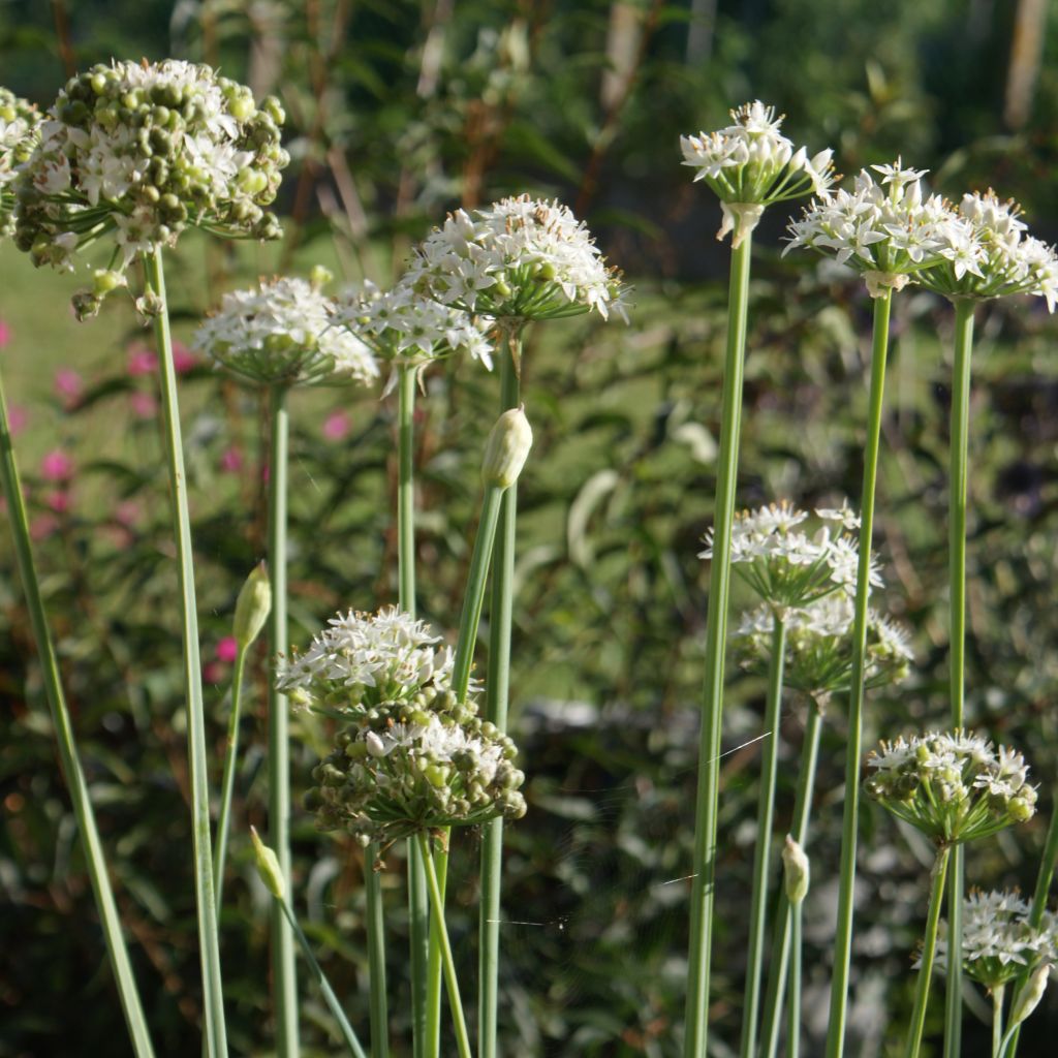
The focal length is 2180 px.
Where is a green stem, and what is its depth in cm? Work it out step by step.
Position in the image: (227, 779)
Edge pixels: (217, 916), (240, 644)
Apparent size = √((240 − 217)² + (916 − 644)²) = 273 px
Physical size ≈ 5.3 cm
Depth = focal length × physical size ÷ apparent size = 2180 × 5.3 ÷ 273 = 42.3 cm
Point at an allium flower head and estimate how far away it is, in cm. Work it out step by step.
Position in the image: (148, 165)
Edge pixels: (17, 208), (281, 123)
Apparent size = √((281 − 17)² + (208 − 123)²) = 277 px
Physical size ≈ 5.1 cm
Depth = focal length × physical size ÷ apparent size = 2180 × 5.1 ÷ 277 = 40.1 cm
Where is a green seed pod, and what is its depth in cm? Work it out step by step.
Position in the image: (252, 607)
Edge pixels: (243, 647), (262, 562)
Apparent size = √((262 − 243)² + (647 − 562)²) = 87 px
Physical size ≈ 1.7 cm
Depth = focal length × physical size ÷ apparent size = 2180 × 1.7 ÷ 87 = 42.6 cm
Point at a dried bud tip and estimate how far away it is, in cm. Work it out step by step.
Position in the image: (507, 448)
Edge pixels: (496, 486), (521, 405)
Apparent size = √((521 − 496)² + (486 − 405)²) = 85 px
Physical size ≈ 1.5 cm
Depth = focal length × physical size ÷ apparent size = 2180 × 1.5 ÷ 85 = 38.5 cm
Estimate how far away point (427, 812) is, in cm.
37.6
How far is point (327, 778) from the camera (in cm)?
37.6
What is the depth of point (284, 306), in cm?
48.2
